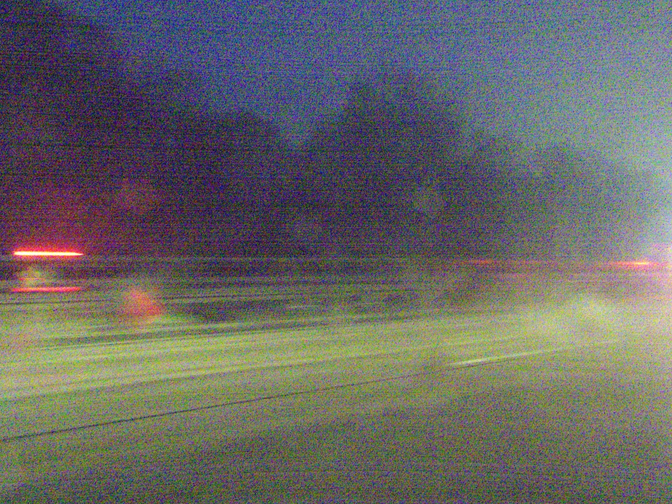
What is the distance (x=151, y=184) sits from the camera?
185 feet

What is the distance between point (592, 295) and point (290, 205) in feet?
115

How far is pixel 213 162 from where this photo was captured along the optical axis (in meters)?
66.5

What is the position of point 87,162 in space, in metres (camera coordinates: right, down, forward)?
(-21.01, -7.31, 38.49)

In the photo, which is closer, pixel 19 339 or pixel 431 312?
pixel 19 339

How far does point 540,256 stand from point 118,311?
15.1 metres

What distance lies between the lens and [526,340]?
7.02 metres

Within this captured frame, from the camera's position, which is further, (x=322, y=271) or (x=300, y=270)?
(x=300, y=270)

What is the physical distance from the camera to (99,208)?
45506 millimetres

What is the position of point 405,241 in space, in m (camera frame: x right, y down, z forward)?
(7.13, -1.00, 43.28)

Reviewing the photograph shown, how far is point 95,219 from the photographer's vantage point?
45766 mm

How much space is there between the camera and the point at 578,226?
40.2 m

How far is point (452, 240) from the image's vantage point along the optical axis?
4369 centimetres

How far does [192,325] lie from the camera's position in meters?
8.71

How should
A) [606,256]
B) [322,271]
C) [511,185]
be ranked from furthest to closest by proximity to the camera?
[511,185] → [606,256] → [322,271]

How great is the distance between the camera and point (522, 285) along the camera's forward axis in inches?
562

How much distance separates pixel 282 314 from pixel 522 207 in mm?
46547

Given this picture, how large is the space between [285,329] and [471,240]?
38446 mm

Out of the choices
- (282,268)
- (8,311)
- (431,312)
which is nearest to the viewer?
(8,311)

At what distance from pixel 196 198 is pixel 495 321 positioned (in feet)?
193

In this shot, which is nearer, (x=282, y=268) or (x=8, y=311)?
(x=8, y=311)

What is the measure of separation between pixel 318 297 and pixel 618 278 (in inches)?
520

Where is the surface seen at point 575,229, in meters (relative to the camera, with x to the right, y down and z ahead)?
(23.50, -2.15, 40.36)
